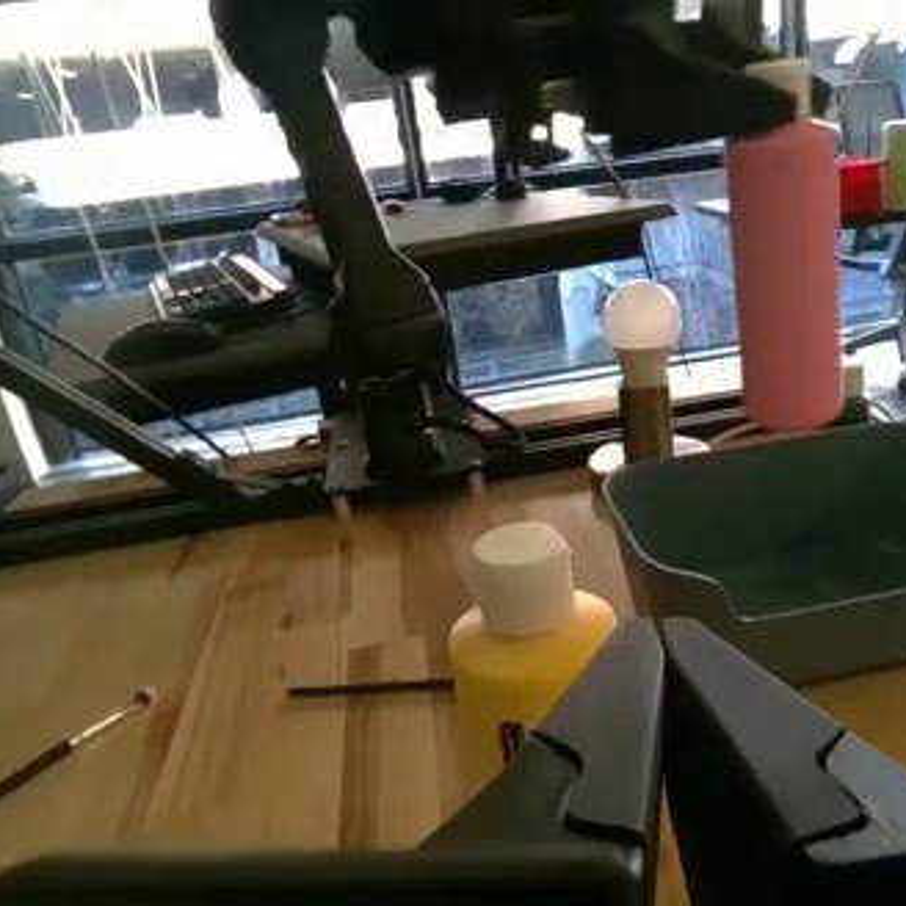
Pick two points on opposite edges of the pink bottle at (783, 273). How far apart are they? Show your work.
Real size ≈ 16.2 cm
Endpoints: (781, 62), (786, 429)
Size in the image = √((786 − 781)² + (429 − 62)²) = 367 px
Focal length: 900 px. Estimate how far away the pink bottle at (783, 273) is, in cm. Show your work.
Distance from the camera = focal length × real size ÷ size in the image = 900 × 16.2 ÷ 367 = 39.7 cm
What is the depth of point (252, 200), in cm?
333.4
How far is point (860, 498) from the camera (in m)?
0.546
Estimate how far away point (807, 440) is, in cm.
53.0
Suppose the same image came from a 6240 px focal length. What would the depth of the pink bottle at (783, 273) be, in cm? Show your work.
Distance from the camera = focal length × real size ÷ size in the image = 6240 × 16.2 ÷ 367 = 275.4 cm
